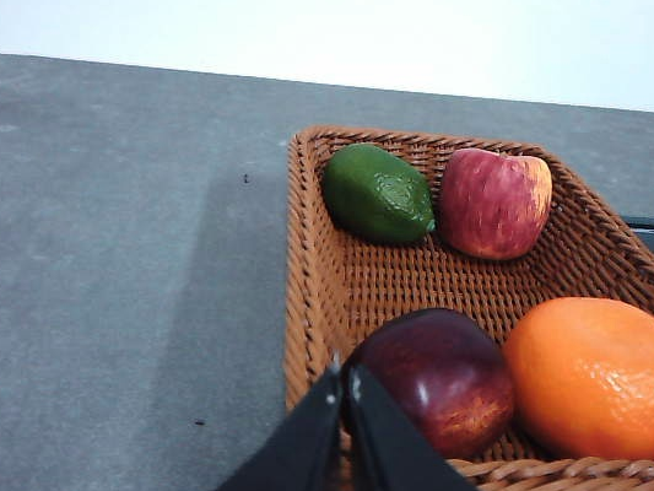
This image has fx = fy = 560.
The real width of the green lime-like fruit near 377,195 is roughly 5.6 centimeters.
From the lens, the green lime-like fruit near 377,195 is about 34.8 centimeters away.
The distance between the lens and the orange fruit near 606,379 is 21.1 centimeters.
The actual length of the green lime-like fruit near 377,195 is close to 8.1 centimeters.
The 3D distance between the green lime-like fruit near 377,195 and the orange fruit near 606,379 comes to 17.9 centimeters.
